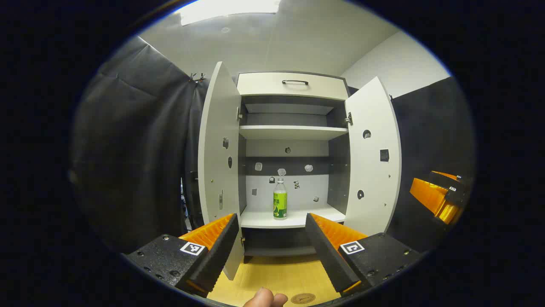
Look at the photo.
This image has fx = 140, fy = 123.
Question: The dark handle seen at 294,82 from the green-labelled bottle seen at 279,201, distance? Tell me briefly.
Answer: roughly 22.8 in

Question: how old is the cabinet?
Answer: I can't tell the cabinet's age from a photo.

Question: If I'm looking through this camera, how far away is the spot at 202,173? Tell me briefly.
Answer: Close to 9.4 in.

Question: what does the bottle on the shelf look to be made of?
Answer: It looks like clear plastic.

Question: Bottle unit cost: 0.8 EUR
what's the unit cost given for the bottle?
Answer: The bottle's unit cost is 0.8 EUR.

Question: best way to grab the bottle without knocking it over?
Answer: Grip gently around the middle, keep upright.

